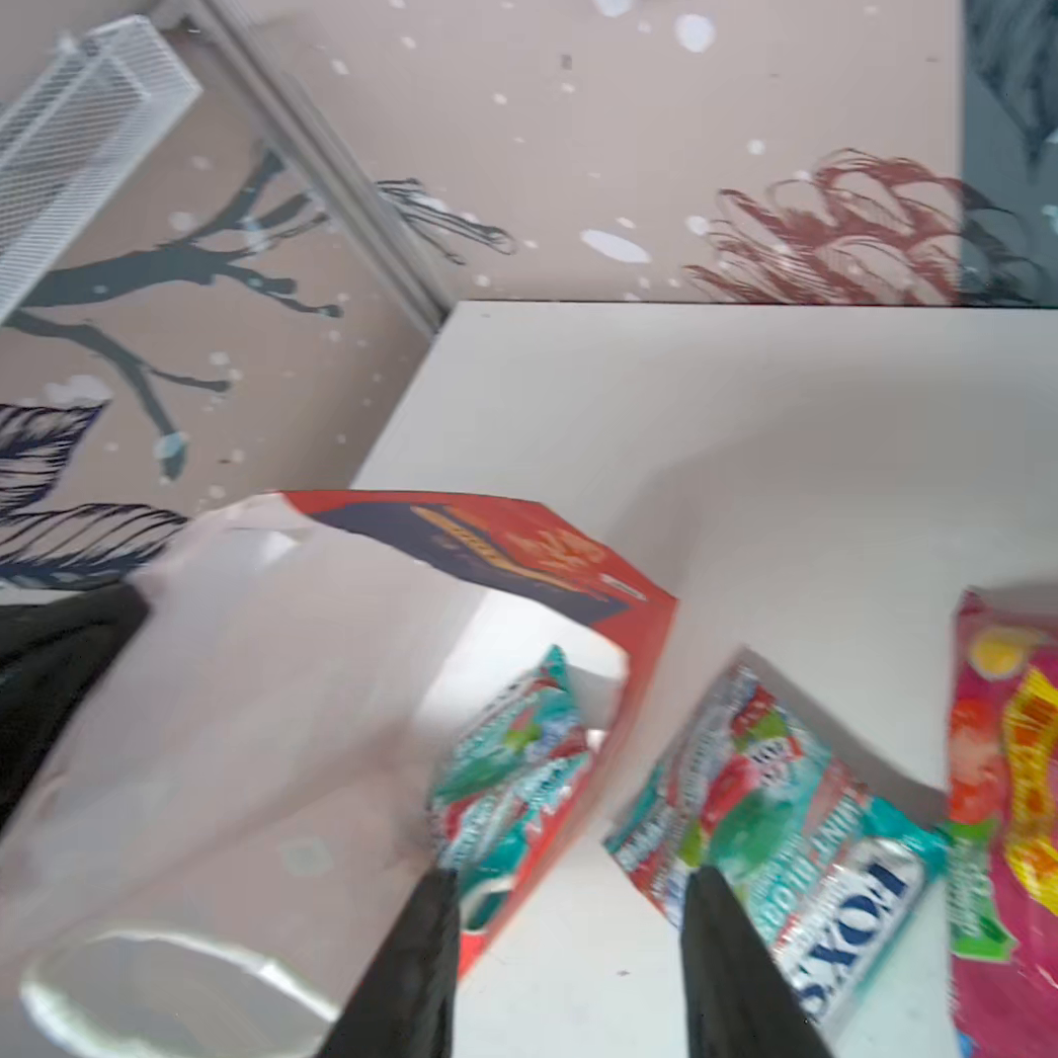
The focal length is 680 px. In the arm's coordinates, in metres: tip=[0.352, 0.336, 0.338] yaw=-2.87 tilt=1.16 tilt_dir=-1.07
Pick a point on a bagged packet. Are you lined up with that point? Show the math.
Bagged packet: pixel (750, 804)
Going straight down, the gripper lands at: (857, 998)
Error right in the image ≈ -0.033 m
Error up in the image ≈ 0.081 m
Image right, in the arm's axes = (cos(yaw), sin(yaw)) = (cos(-2.87), sin(-2.87)) = (-0.963, -0.268)
Image up, in the arm's axes = (-sin(yaw), cos(yaw)) = (0.268, -0.963)
Move = error right · image right + error up · image up = -0.033 · (-0.963, -0.268) + 0.081 · (0.268, -0.963) = (0.053, -0.069) m
New position = tip + move = (0.352, 0.336) + (0.053, -0.069) = (0.405, 0.267) m
Length of the move = √(0.053² + (-0.069)²) = 0.087 m
Lined up (within 0.02 m)? 0.087 ≥ 0.02, so no
